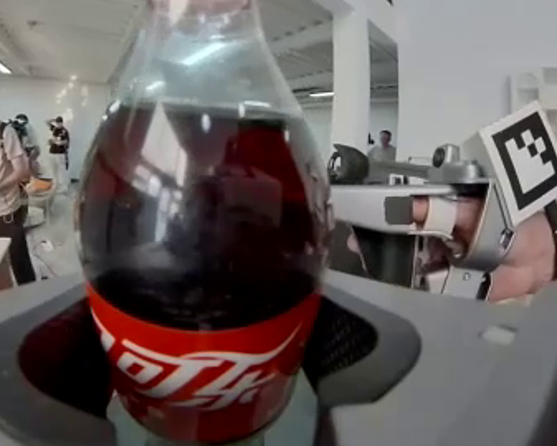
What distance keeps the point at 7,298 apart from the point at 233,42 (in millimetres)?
105

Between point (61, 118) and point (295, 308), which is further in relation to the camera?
point (61, 118)

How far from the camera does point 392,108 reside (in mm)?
4229

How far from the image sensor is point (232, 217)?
5.7 centimetres

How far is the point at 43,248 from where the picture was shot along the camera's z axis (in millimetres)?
2151

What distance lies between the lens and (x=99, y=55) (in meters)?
2.62

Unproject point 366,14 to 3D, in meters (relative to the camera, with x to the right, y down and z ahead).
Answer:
(0.950, -1.788, 1.814)

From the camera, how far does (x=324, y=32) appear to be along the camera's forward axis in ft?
8.61

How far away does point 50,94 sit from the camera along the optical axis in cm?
303.2

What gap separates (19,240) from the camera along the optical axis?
3.761 feet

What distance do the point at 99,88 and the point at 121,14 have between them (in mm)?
2842

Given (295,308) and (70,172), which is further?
(70,172)

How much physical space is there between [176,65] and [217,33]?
0.049ft

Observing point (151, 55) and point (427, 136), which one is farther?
point (427, 136)

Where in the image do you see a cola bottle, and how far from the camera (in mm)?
(204, 220), 54 mm

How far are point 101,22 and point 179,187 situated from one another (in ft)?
11.60

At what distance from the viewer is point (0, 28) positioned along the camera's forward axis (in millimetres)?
1182

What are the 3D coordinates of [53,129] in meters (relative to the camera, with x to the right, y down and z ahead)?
(-4.244, -1.570, 3.239)
